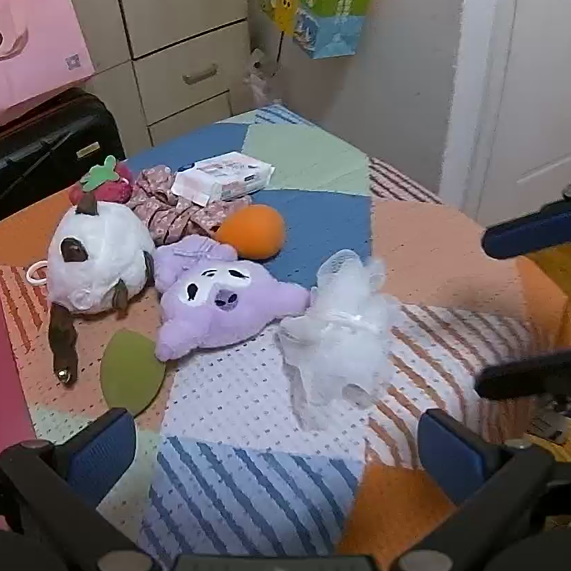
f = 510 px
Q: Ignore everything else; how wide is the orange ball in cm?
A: Just about 4.7 centimeters.
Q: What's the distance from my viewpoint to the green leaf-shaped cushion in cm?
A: 28.6 centimeters or so.
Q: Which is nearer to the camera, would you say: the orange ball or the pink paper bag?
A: The orange ball, by the look of it.
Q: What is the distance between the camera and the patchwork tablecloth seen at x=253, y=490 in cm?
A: Its depth is about 26.3 centimeters.
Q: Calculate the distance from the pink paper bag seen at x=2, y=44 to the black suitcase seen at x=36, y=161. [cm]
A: 23.4 centimeters
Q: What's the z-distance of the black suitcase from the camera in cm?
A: Maybe 82.8 centimeters.
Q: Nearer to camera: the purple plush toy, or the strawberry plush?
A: Looks like the purple plush toy.
